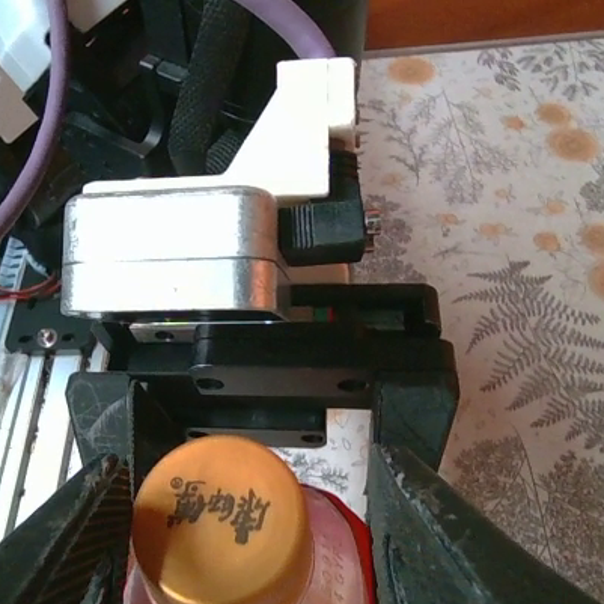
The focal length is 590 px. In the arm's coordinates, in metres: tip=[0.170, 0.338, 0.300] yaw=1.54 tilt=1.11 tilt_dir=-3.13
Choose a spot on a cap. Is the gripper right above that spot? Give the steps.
Cap: at (222, 526)
Where the gripper would land: (251, 476)
Offset right in the image ≈ -0.004 m
Offset up in the image ≈ -0.010 m
Image right, in the arm's axes = (cos(yaw), sin(yaw)) = (cos(1.54), sin(1.54)) = (0.031, 1.000)
Image up, in the arm's axes = (-sin(yaw), cos(yaw)) = (-1.000, 0.031)
Move = offset right · image right + offset up · image up = -0.004 · (0.031, 1.000) + (-0.010) · (-1.000, 0.031) = (0.010, -0.004) m
New position = tip + move = (0.170, 0.338) + (0.010, -0.004) = (0.180, 0.334) m
Length of the move = √(0.010² + (-0.004)²) = 0.011 m
Lined up (within 0.02 m)? 0.011 < 0.02, so yes
